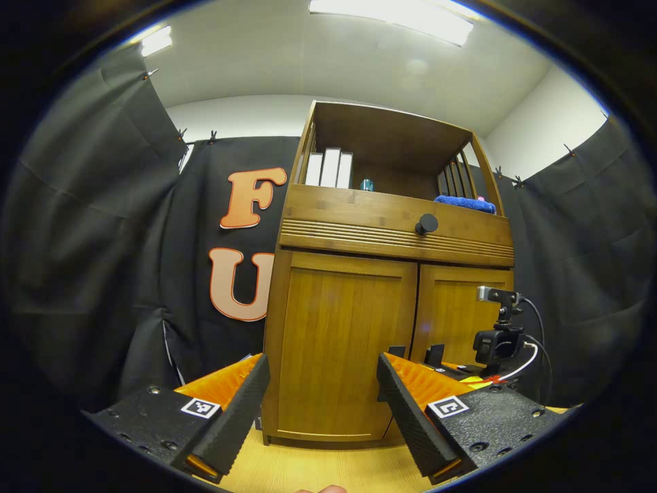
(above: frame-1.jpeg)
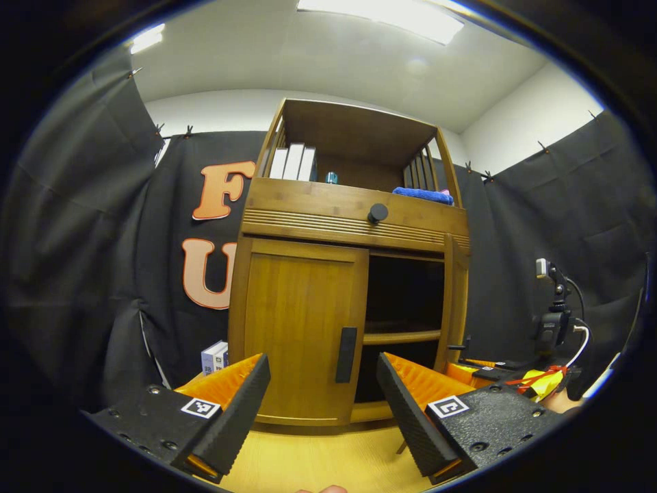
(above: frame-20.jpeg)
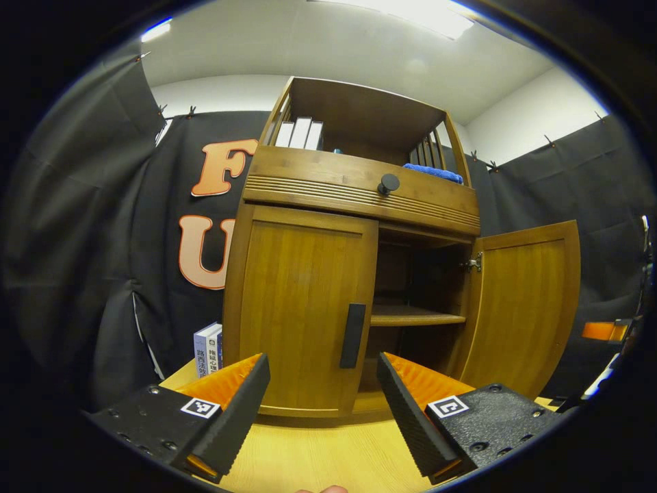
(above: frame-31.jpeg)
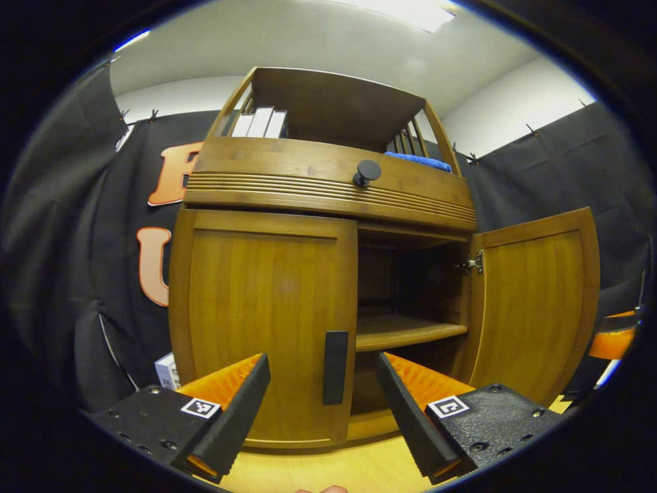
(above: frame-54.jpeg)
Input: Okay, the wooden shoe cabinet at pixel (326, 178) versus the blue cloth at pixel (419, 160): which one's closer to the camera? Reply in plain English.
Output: Out of the wooden shoe cabinet at pixel (326, 178) and the blue cloth at pixel (419, 160), closest to the camera is the wooden shoe cabinet.
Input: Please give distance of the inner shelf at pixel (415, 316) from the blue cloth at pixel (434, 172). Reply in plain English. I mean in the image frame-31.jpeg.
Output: The distance separating the inner shelf at pixel (415, 316) and the blue cloth at pixel (434, 172) is roughly 405 mm.
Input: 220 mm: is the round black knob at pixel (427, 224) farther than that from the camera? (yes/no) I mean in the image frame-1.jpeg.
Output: Yes.
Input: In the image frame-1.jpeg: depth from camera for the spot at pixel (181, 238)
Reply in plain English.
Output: The z-distance from the camera to the spot at pixel (181, 238) is 756 mm.
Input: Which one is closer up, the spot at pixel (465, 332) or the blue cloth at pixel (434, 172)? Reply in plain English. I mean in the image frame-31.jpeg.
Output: From the camera's viewpoint, the closer of the spot at pixel (465, 332) and the blue cloth at pixel (434, 172) is the spot at pixel (465, 332).
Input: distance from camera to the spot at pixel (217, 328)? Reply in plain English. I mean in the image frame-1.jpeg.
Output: The spot at pixel (217, 328) sits 733 mm from the camera.
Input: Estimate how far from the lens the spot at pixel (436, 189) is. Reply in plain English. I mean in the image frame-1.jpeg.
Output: By my estimate, the spot at pixel (436, 189) is 819 mm from the camera.
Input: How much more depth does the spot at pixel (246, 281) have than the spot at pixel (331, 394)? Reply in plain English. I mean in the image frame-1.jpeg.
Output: The additional distance from the camera to the spot at pixel (246, 281), beyond the spot at pixel (331, 394), is 417 mm.
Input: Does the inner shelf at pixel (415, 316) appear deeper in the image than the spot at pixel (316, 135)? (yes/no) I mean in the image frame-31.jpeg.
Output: No.
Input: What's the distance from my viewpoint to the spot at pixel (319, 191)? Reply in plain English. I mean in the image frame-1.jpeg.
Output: The depth at the spot at pixel (319, 191) is 447 mm.
